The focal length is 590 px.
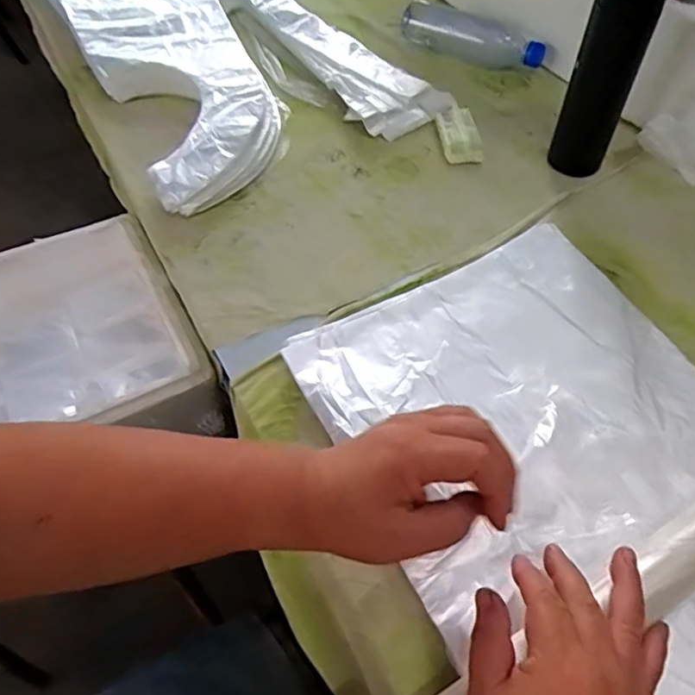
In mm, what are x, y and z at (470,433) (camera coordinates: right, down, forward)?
(72, 50, 346)

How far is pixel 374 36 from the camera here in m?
0.879

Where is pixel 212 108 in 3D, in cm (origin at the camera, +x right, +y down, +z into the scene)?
(-15.8, -28.2, 69.4)

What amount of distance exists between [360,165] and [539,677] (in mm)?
553

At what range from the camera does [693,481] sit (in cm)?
42.9

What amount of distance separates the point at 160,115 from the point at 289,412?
20.07 inches

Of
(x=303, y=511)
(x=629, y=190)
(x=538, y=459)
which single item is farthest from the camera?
(x=629, y=190)

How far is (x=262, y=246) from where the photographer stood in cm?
62.4

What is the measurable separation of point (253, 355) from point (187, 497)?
211mm

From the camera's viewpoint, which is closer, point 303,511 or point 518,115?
point 303,511

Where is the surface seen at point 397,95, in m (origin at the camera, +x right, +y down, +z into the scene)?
(0.063, -0.317, 0.721)

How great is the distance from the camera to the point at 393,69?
0.769m

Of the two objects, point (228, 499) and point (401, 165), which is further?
point (401, 165)

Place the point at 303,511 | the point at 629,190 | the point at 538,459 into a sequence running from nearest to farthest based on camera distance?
the point at 303,511 < the point at 538,459 < the point at 629,190

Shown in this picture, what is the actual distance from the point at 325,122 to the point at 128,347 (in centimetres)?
36.6

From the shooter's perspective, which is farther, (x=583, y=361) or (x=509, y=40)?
(x=509, y=40)

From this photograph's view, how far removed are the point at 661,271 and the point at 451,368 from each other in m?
0.268

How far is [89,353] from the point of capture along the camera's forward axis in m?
0.694

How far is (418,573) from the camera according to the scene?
0.418 metres

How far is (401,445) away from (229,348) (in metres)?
0.263

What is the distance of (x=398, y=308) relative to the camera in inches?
21.44

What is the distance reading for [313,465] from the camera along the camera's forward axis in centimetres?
36.1

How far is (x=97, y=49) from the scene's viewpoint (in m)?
0.810
